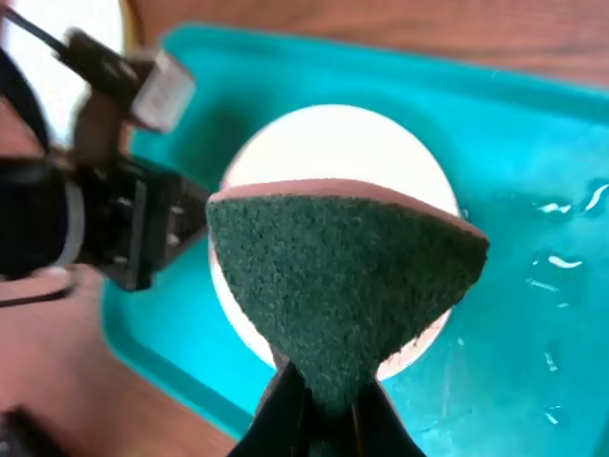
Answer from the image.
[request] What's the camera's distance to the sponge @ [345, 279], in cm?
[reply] 7.7 cm
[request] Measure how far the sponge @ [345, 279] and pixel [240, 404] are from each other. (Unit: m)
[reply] 0.304 m
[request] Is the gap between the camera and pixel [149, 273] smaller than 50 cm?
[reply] Yes
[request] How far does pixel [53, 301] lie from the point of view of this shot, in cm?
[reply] 47.9 cm
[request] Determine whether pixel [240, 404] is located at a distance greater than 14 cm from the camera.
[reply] Yes
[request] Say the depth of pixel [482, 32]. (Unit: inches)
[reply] 9.8 in
